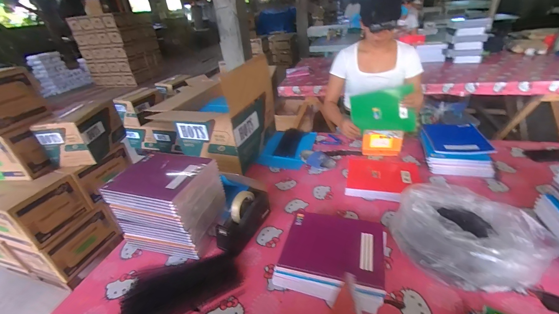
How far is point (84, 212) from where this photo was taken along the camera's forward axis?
177.5 cm

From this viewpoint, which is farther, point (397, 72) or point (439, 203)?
point (397, 72)

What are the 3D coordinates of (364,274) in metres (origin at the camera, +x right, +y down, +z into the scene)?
(0.201, 0.277, 0.602)

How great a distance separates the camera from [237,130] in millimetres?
1034

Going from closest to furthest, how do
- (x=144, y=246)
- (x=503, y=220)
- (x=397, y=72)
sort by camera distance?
(x=503, y=220)
(x=144, y=246)
(x=397, y=72)

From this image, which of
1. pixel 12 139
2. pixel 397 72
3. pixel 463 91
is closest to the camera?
pixel 397 72

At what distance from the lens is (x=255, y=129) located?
1195 mm

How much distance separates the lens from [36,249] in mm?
1576

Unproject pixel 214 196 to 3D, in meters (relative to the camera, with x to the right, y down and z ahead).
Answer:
(-0.213, 0.130, 0.831)

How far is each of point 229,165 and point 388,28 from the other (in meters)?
0.892

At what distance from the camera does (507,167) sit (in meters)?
1.002

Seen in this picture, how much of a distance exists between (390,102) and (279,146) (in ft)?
1.802

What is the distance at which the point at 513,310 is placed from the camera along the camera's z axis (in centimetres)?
57.3

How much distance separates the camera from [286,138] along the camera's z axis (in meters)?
1.361

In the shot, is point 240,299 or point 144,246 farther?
point 144,246

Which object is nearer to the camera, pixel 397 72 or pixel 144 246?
pixel 144 246

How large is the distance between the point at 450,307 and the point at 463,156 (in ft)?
2.080

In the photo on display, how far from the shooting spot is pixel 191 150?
1173 mm

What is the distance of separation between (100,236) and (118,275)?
1413 millimetres

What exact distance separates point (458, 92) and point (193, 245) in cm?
224.4

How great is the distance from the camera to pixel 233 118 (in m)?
1.006

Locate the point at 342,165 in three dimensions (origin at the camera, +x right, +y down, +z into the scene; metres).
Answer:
(0.271, 0.037, 1.101)

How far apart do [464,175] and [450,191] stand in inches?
11.08
